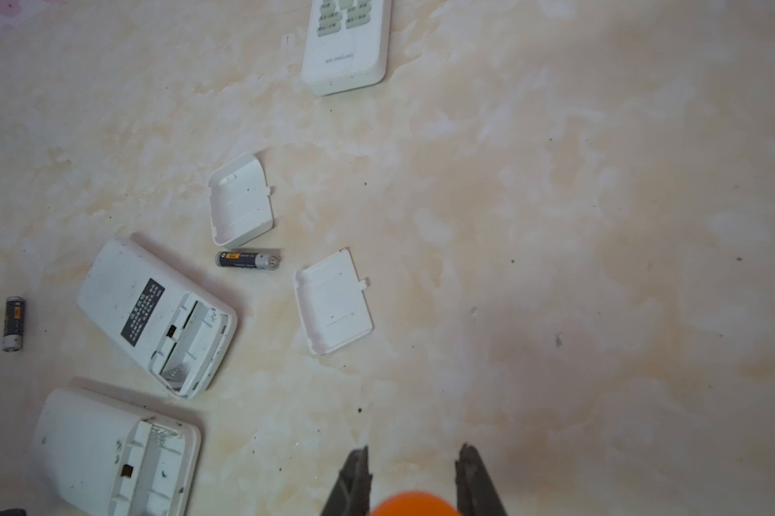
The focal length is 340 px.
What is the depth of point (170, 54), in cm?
30.3
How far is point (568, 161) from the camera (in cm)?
16.8
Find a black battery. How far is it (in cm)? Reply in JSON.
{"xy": [14, 317], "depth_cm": 27.2}
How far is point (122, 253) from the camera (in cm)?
23.0
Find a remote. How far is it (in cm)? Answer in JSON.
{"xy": [346, 49], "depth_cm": 21.1}
